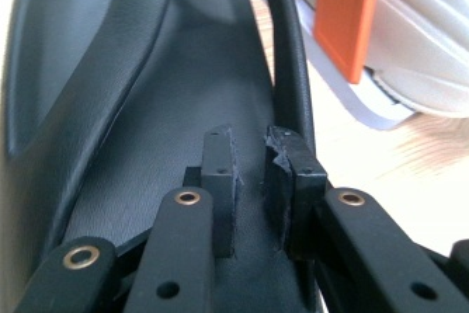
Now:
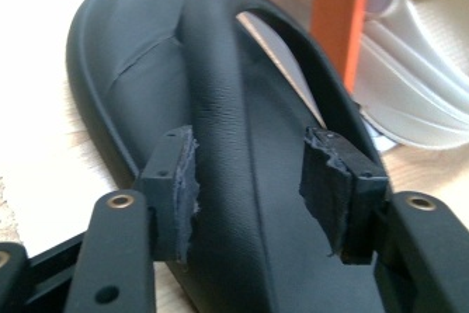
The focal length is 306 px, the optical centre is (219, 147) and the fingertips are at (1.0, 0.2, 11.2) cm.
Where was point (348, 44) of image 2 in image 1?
out of view
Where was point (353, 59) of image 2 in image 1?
[368, 12]
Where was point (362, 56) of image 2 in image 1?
[378, 11]
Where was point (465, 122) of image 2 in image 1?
out of view
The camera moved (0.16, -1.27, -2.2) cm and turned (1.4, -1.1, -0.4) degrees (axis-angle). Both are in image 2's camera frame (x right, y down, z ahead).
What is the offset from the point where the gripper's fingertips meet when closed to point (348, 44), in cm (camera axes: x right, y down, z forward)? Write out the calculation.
In image 1: out of view, so can't triangulate
Depth by eye ≈ 16.8 cm
Right of the camera = (x − centre x) × depth ÷ focal length = (348 − 219) × 16.8 ÷ 306 = 7.1 cm
Down from the camera = (y − centre y) × depth ÷ focal length = (44 − 147) × 16.8 ÷ 306 = -5.7 cm
Offset = (right, down, depth) − fingertips = (7.1, -5.7, 16.8) − (1.0, 0.2, 11.2) = (6.1, -5.9, 5.6) cm
Between the fingers? no
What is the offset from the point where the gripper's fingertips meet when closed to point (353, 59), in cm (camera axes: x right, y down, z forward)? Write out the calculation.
In image 1: (368, 12)
Lens distortion: small
Without the rotation = (368, 12) rotated by (-1.4, 1.1, 0.4) degrees = (375, 21)
Parallax in y = 21 − 59 = -38 px
Pixels from centre = 21 − 147 = -126 px
Depth = (focal length × move down − pixels from centre × move ahead) ÷ parallax = (306 × (-1.27) − (-126) × (-2.2)) ÷ (-38) = (-388.62 − 277.2) ÷ (-38) = -665.82 ÷ (-38) = 17.5 cm
Right of the camera = (x − centre x) × depth ÷ focal length = (353 − 219) × 17.5 ÷ 306 = 7.7 cm
Down from the camera = (y − centre y) × depth ÷ focal length = (59 − 147) × 17.5 ÷ 306 = -5.0 cm
Offset = (right, down, depth) − fingertips = (7.7, -5.0, 17.5) − (1.0, 0.2, 11.2) = (6.7, -5.2, 6.3) cm
Between the fingers? no
